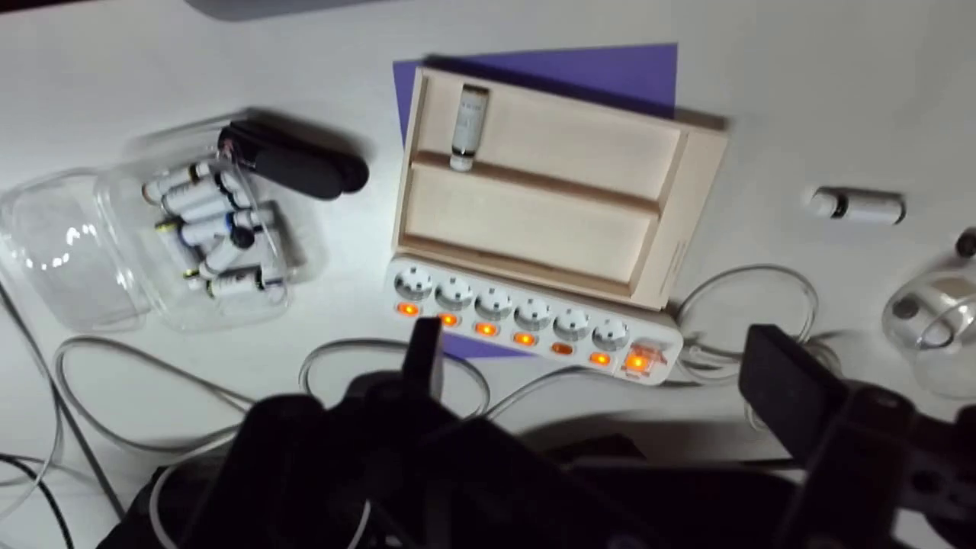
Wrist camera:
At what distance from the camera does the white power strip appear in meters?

0.590 metres

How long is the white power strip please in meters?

0.312 metres

